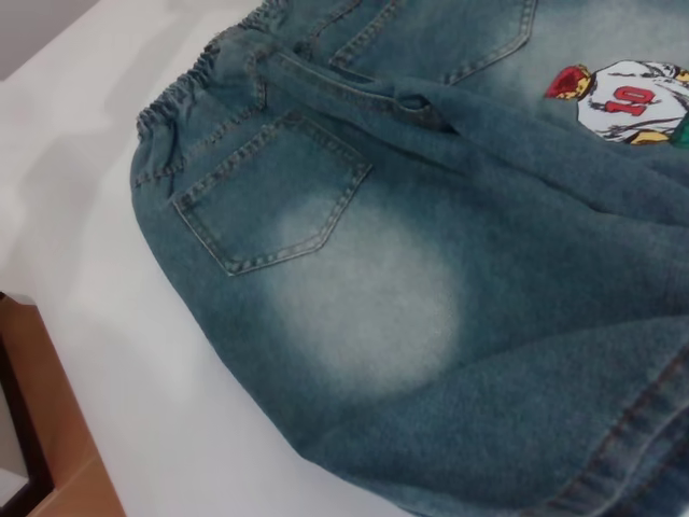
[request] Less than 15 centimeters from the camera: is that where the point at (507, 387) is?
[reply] No.
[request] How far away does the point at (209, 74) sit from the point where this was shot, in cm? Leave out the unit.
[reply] 58.4
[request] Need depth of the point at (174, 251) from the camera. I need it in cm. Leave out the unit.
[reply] 46.7
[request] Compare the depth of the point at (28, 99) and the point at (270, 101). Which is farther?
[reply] point at (28, 99)
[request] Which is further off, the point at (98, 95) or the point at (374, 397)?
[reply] point at (98, 95)
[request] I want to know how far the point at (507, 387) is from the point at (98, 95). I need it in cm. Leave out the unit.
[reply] 57.8
